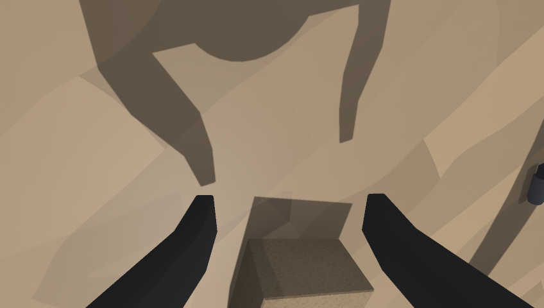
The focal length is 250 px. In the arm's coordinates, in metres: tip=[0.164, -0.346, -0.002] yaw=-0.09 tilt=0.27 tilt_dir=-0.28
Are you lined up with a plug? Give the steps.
Plug: pixel (537, 187)
Going straight down, the gripper lands at: (273, 181)
Offset right in the image ≈ 0.245 m
Offset up in the image ≈ -0.042 m
Image right, in the arm's axes = (cos(yaw), sin(yaw)) = (cos(-0.09), sin(-0.09)) = (0.996, -0.090)
Image up, in the arm's axes = (-sin(yaw), cos(yaw)) = (0.090, 0.996)
Move = offset right · image right + offset up · image up = 0.245 · (0.996, -0.090) + (-0.042) · (0.090, 0.996) = (0.240, -0.064) m
New position = tip + move = (0.164, -0.346) + (0.240, -0.064) = (0.404, -0.410) m
Distance to move = √(0.240² + (-0.064)²) = 0.248 m
Lined up (within 0.02 m)? 0.248 ≥ 0.02, so no
